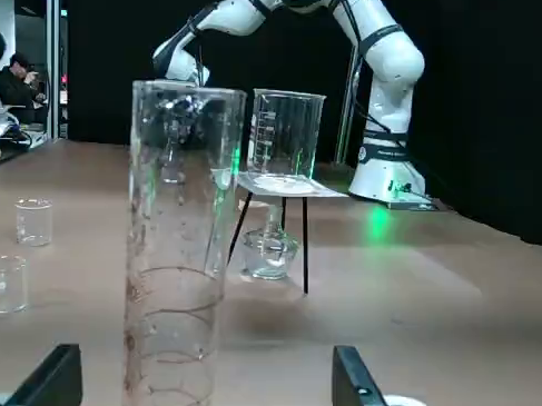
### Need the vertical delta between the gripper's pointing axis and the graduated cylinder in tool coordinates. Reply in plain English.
Looking through the wrist camera, the vertical separation between the gripper's forward line and the graduated cylinder is 1.4 in up.

